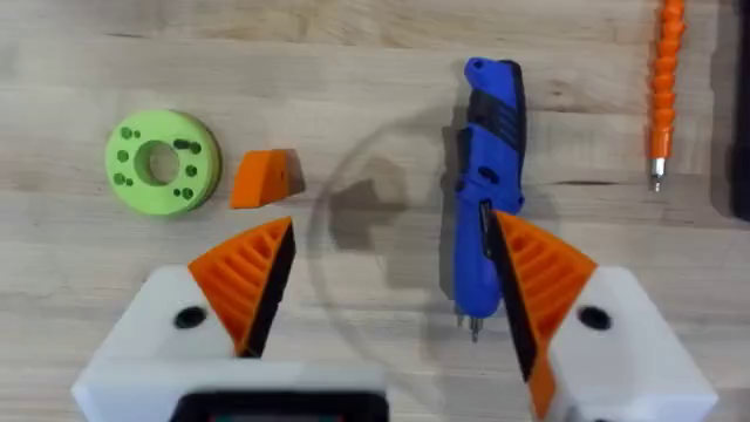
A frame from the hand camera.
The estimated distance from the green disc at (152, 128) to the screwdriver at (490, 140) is two hundred seventy-one millimetres.
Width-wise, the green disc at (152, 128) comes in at ninety-one millimetres.
